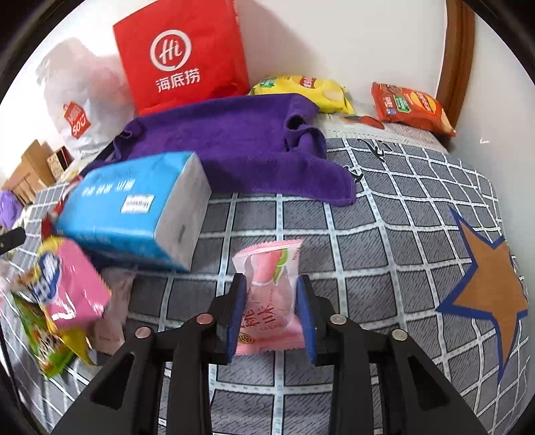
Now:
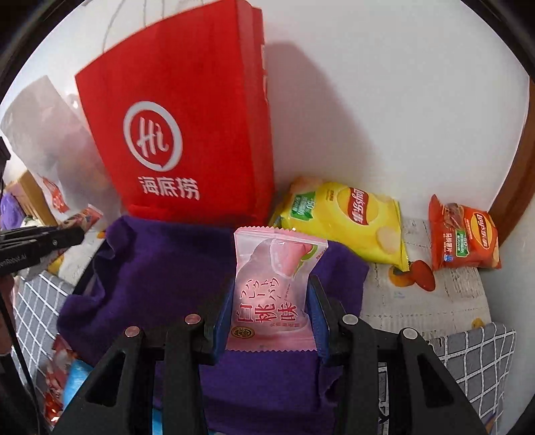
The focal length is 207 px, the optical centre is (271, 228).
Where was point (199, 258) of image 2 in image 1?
[197, 122]
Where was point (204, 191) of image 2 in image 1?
[203, 74]
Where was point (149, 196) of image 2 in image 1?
[161, 93]
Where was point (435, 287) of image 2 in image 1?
[385, 128]
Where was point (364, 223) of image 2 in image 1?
[312, 87]
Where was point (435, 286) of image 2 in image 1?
[385, 128]
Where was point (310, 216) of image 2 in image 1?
[273, 85]
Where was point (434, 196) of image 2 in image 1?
[374, 83]
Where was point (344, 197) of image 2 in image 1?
[297, 78]
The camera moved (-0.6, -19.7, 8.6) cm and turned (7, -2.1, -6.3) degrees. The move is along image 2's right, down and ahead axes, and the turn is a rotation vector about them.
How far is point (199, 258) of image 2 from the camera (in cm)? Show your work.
In image 1: (197, 122)
Lens distortion: too large to triangulate
Depth ≈ 24.9 cm
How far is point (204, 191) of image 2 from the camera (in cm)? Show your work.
In image 1: (203, 74)
Lens distortion: too large to triangulate
Depth ≈ 21.2 cm
